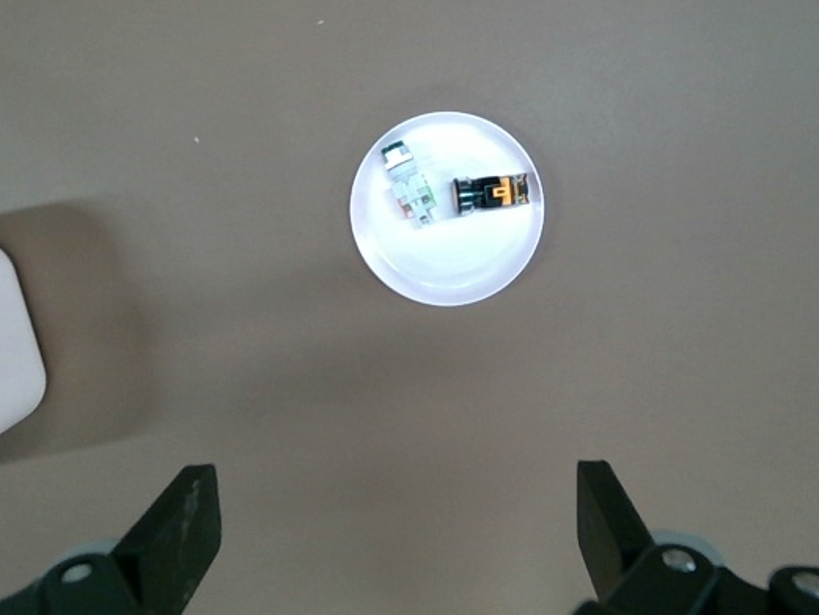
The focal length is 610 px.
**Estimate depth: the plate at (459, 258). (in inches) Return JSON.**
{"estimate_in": 23.6}

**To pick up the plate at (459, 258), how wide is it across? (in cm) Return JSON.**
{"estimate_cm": 18.5}

